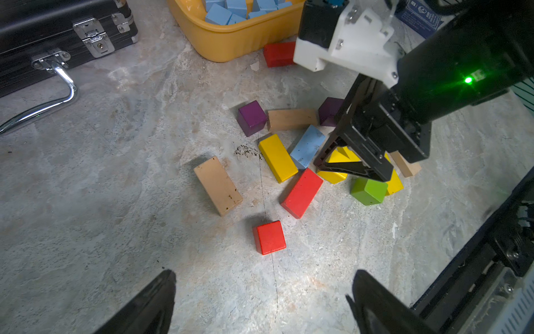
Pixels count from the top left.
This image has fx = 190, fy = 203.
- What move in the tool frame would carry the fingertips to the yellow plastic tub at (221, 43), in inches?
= 2.2 to the left, then 4.6 up, then 9.3 forward
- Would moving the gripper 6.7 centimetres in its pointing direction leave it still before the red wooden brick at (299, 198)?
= Yes
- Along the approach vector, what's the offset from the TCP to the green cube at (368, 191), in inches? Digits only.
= 5.8
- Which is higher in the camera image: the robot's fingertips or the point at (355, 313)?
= The robot's fingertips
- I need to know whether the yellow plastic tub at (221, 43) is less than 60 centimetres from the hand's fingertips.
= Yes
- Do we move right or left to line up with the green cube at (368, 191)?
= right
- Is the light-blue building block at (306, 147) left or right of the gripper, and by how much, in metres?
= 0.061 to the right
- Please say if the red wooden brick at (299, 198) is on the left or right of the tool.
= right
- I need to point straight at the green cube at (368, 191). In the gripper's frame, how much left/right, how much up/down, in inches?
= 5.5 to the right, then 1.9 down
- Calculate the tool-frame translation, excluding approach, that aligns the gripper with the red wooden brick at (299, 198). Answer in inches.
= 1.8 to the right, then 2.0 down
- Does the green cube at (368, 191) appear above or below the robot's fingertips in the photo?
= Above
